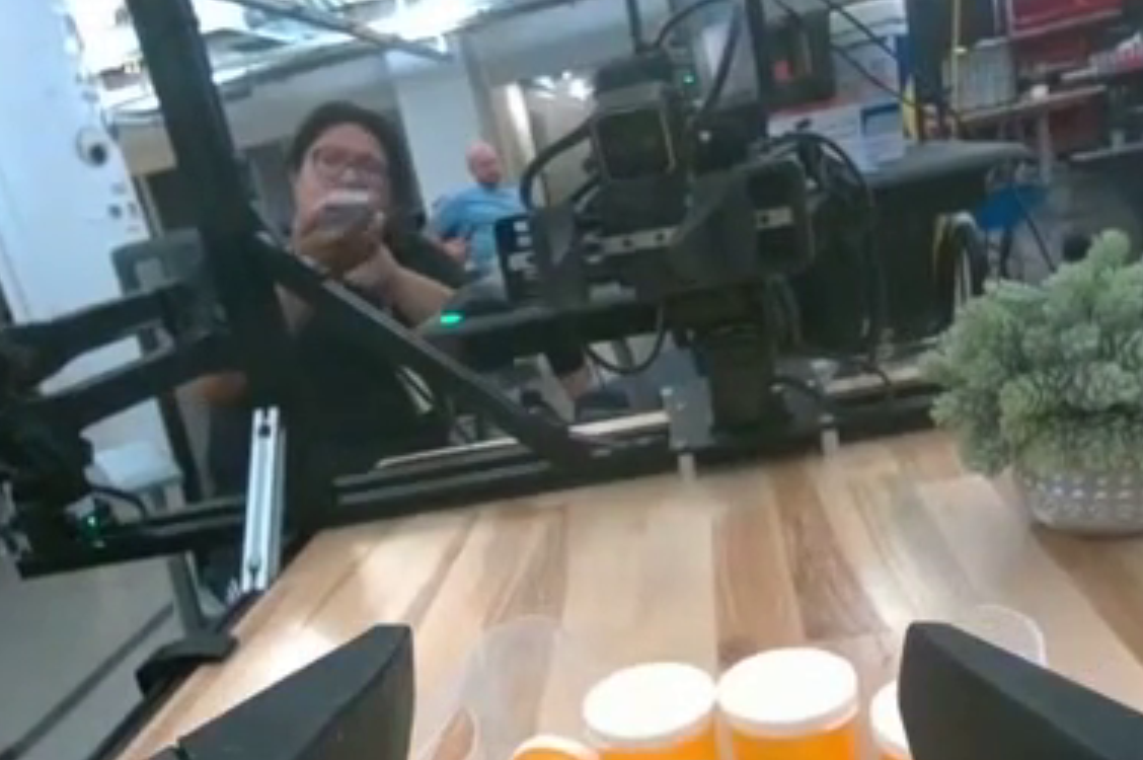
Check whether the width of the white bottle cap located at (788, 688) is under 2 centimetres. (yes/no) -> No
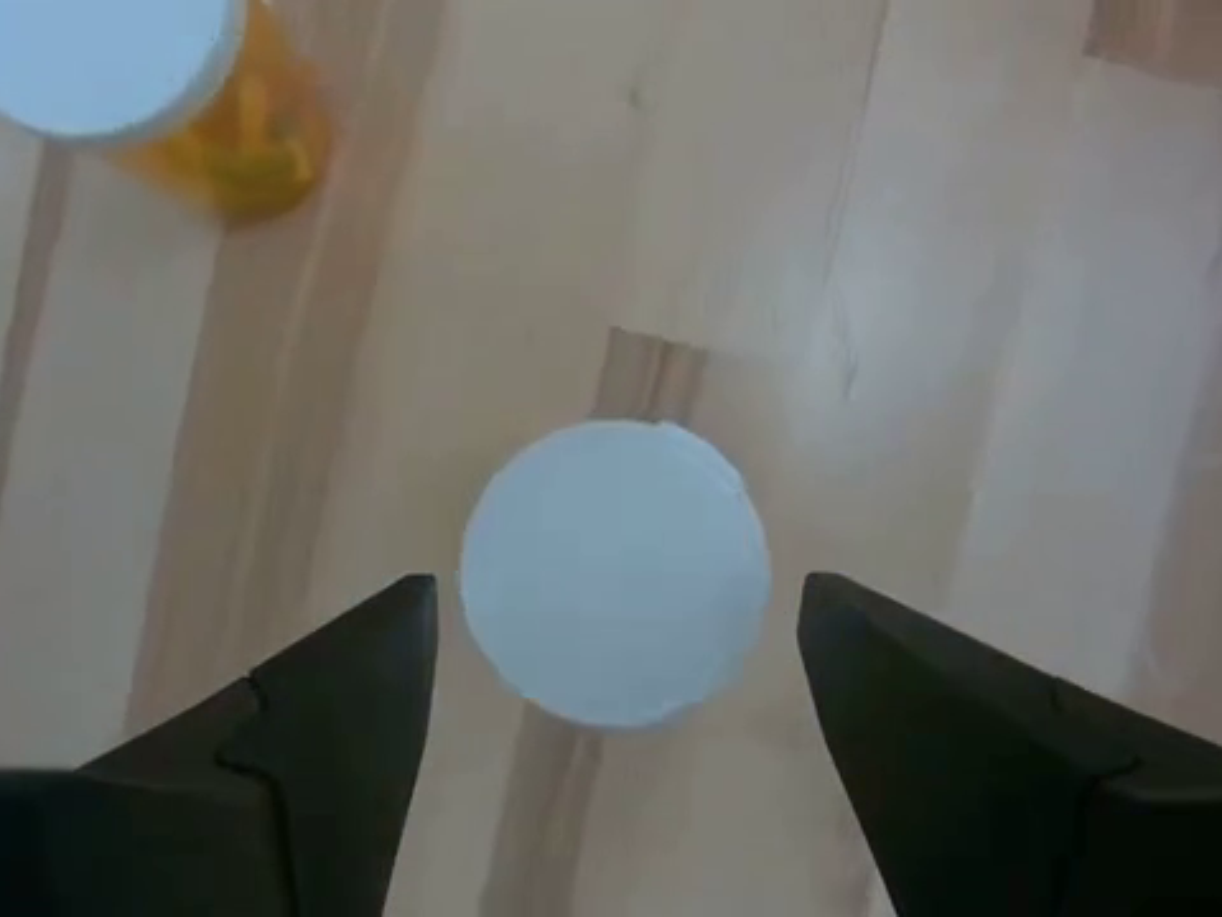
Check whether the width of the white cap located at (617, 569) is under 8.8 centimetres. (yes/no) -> Yes
